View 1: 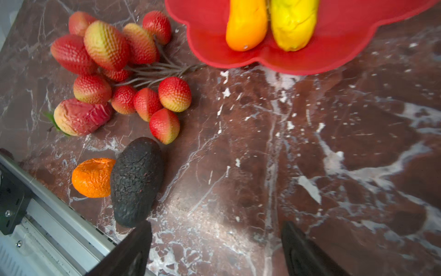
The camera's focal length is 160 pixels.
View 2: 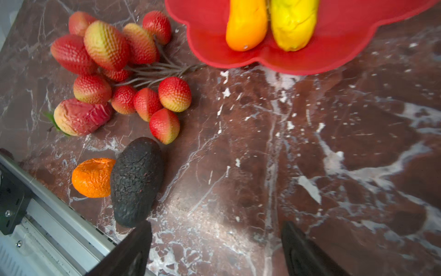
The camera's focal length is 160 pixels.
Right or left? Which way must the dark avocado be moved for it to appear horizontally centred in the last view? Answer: right
